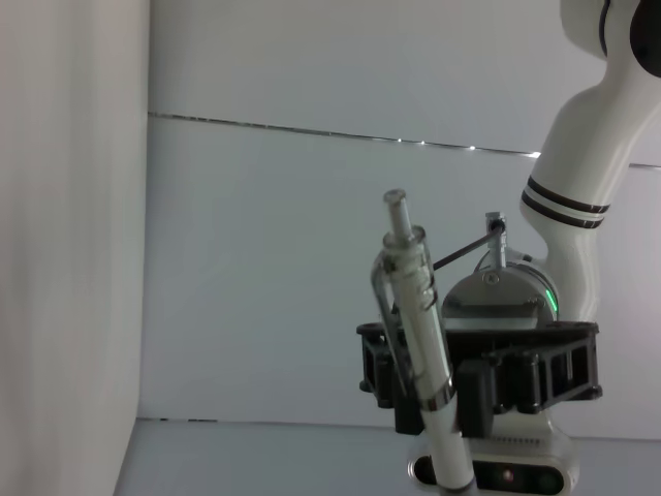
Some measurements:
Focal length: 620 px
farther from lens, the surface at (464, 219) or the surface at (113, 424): surface at (464, 219)
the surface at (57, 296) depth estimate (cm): 40.8
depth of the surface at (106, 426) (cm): 61.7
